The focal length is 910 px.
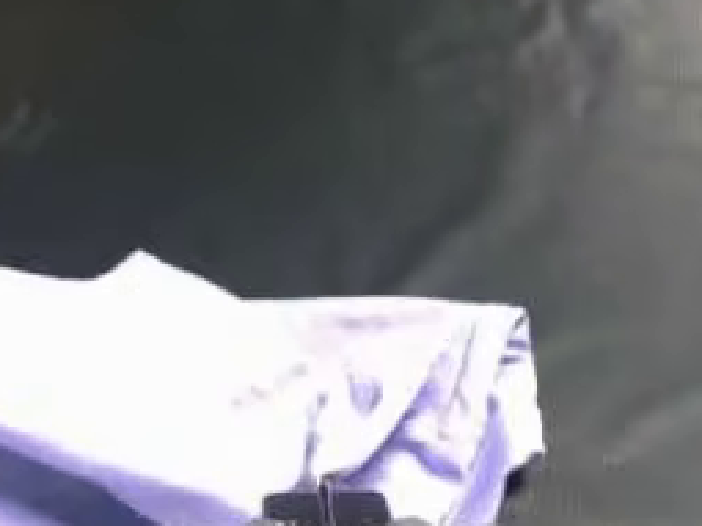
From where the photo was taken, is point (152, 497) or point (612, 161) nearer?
point (152, 497)

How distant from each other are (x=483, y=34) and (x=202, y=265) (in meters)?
0.20

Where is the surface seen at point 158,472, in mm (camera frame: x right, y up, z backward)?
(-56, -60, -256)

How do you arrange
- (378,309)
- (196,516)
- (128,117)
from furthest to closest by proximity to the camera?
(128,117) → (378,309) → (196,516)

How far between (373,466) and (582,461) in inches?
2.53

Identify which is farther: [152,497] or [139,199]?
[139,199]

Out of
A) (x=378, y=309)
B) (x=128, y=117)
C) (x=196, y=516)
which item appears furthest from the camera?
(x=128, y=117)

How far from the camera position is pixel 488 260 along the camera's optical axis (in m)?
0.34

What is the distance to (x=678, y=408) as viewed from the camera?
0.969 feet

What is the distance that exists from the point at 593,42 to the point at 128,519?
0.32m

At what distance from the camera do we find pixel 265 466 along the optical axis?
10.18 inches

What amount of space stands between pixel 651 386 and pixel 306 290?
122mm

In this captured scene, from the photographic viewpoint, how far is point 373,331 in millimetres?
290

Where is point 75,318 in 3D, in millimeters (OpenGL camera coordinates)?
(-91, -18, -292)

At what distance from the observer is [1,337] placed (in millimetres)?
278

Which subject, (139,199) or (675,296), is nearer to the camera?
(675,296)

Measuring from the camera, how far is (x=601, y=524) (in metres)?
0.27

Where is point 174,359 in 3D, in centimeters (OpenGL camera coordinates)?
(-5.5, -3.0, -27.8)

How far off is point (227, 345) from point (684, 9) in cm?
31.5

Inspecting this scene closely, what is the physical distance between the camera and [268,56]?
453mm

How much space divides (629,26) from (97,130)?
0.26 m

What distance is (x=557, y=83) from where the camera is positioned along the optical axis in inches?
16.86

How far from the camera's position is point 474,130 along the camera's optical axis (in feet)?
1.32
